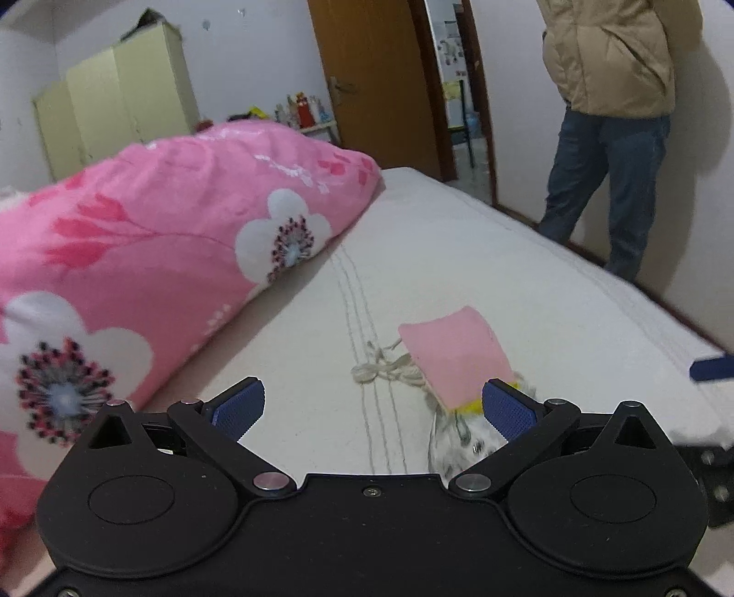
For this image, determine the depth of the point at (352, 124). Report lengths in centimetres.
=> 208.2 centimetres
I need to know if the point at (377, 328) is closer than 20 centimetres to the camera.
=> no
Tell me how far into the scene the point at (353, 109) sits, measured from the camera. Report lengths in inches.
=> 79.5 inches
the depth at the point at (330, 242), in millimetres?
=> 734 millimetres
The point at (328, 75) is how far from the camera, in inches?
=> 71.7 inches
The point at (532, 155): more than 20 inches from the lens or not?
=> yes
